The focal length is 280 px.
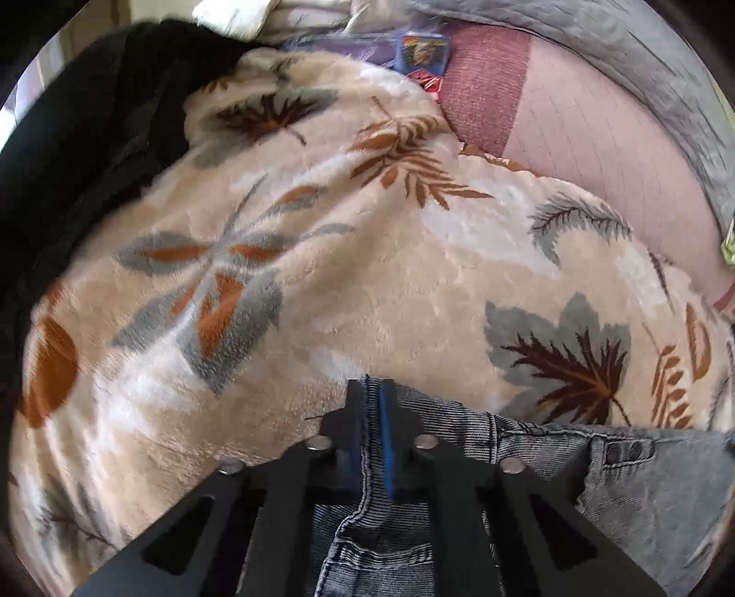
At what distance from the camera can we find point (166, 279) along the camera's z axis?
14.0cm

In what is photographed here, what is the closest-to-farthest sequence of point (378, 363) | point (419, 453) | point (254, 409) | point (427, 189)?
point (419, 453)
point (254, 409)
point (378, 363)
point (427, 189)

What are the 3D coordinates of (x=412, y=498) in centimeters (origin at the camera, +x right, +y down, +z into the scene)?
(1.3, 5.1, 6.6)

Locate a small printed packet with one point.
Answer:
[421, 53]

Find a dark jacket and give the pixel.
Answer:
(83,152)

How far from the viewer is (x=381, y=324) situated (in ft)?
0.467

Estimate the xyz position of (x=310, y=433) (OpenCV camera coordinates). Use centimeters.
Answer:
(-2.4, 5.1, 11.4)

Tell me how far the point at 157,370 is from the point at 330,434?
0.077 meters

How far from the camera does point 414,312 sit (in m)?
0.149

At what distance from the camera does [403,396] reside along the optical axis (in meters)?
0.123

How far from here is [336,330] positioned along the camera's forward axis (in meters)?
0.135

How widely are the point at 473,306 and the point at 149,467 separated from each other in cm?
18.4

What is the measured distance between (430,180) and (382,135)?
0.182ft

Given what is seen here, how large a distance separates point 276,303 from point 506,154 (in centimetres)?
31.9

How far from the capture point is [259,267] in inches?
5.15

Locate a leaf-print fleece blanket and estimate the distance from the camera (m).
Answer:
(377, 285), 0.151 m

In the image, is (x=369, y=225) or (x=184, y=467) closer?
(x=184, y=467)

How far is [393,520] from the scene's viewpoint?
9.4 centimetres

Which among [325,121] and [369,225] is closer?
[369,225]

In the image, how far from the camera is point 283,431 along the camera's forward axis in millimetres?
110
